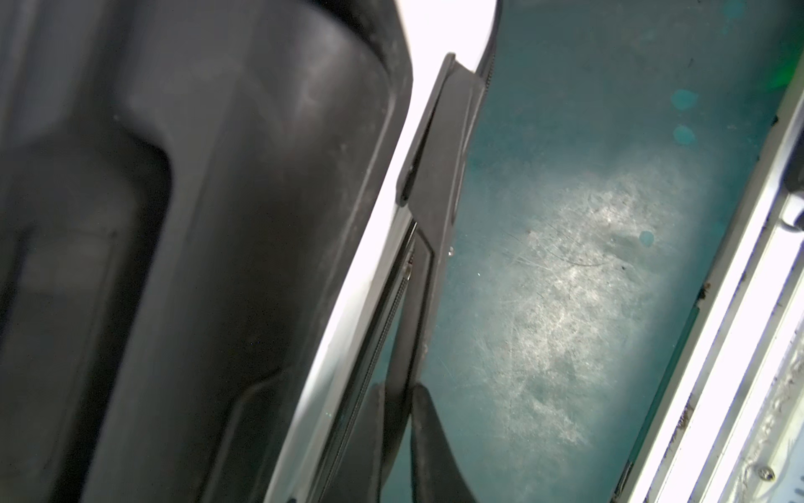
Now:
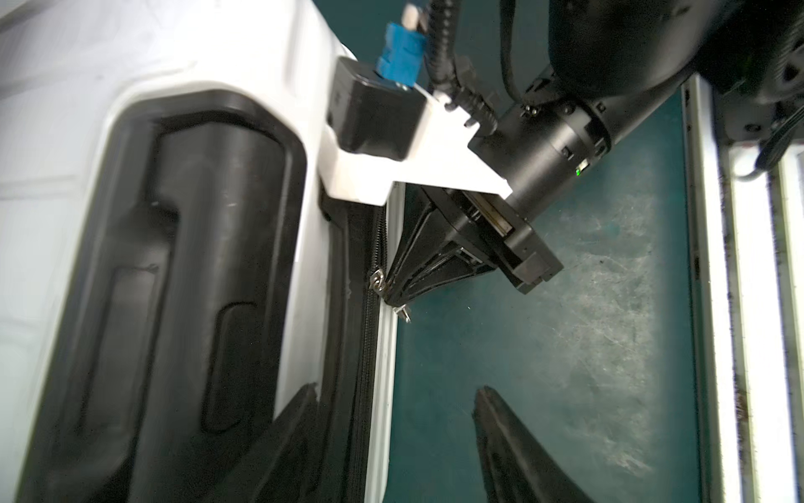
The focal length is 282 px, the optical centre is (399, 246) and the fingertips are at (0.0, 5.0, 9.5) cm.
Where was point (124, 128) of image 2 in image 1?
out of view
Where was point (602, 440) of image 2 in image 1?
[562, 418]
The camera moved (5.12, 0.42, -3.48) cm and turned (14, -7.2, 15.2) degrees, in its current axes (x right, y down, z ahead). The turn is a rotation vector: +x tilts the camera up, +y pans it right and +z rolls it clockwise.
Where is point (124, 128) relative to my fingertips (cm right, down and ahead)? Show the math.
Same point in image 1: out of view, so can't triangulate
Depth by eye ~ 9.3 cm
Right of the camera ~ -9.1 cm
Down from the camera ~ -3.7 cm
Offset = (right, down, depth) - fingertips = (-9.1, -3.7, 9.3) - (0.0, 5.0, 9.5) = (-9.1, -8.7, -0.2) cm
Between the fingers? no
